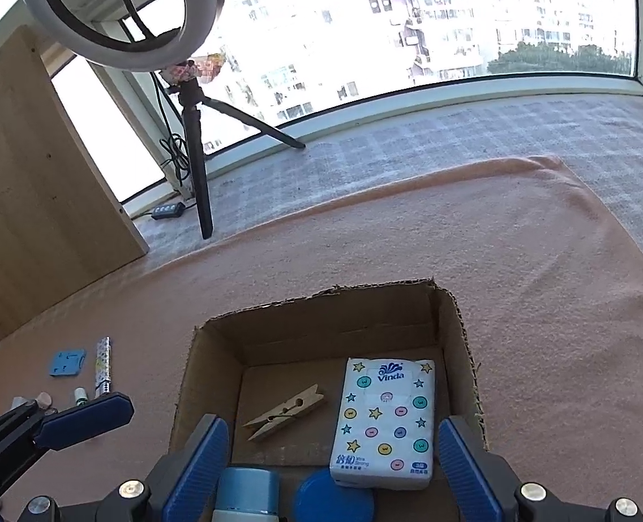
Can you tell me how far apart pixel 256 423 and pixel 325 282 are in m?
0.135

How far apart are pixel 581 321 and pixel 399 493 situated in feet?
0.580

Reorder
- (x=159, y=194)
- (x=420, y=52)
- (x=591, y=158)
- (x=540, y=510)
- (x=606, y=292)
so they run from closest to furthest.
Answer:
(x=540, y=510) → (x=606, y=292) → (x=591, y=158) → (x=420, y=52) → (x=159, y=194)

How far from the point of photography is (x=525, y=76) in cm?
46.1

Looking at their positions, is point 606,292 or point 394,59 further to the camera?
point 394,59

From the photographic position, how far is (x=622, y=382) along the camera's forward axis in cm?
16.1

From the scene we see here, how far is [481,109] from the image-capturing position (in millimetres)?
446

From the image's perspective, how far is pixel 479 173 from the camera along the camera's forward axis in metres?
0.338

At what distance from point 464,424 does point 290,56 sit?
0.523 m

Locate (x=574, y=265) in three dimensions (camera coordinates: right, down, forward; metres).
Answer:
(0.205, -0.007, 0.233)

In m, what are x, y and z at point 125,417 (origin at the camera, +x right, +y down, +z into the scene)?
(-0.104, 0.076, 0.149)

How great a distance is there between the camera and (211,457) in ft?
0.295

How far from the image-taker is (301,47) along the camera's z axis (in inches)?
17.82

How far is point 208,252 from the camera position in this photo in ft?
1.288

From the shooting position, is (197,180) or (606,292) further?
(197,180)

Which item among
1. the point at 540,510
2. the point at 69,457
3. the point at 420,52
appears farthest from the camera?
the point at 420,52

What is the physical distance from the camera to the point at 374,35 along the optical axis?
0.443 m

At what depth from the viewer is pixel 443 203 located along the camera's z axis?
0.324 m

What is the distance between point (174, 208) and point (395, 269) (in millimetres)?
361

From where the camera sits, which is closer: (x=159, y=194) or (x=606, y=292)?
(x=606, y=292)

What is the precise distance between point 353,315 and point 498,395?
10.9 centimetres

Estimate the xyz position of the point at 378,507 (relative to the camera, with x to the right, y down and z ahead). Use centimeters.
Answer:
(3.3, 14.1, 16.4)

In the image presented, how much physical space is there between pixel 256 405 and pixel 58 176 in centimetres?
41.5
